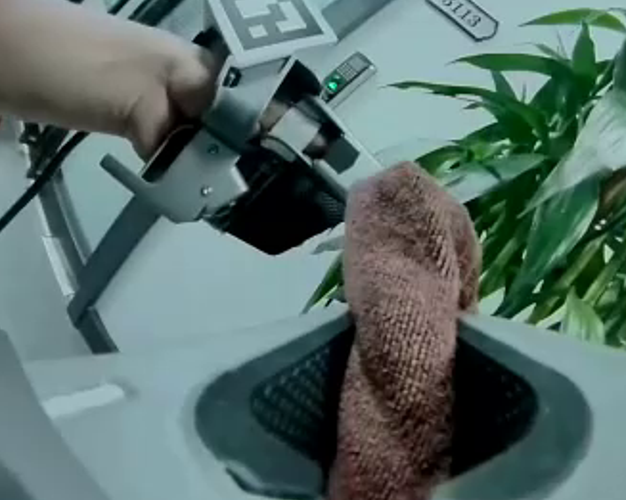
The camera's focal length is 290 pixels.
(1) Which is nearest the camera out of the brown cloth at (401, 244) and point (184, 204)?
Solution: That's the brown cloth at (401, 244).
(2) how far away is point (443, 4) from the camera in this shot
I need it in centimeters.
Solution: Somewhere near 60.7cm.
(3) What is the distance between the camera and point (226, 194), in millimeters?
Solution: Estimated at 159mm.
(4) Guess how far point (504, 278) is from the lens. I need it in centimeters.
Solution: Depth: 30.8cm.
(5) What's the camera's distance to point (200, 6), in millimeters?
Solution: Depth: 952mm.
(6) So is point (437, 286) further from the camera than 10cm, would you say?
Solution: No.
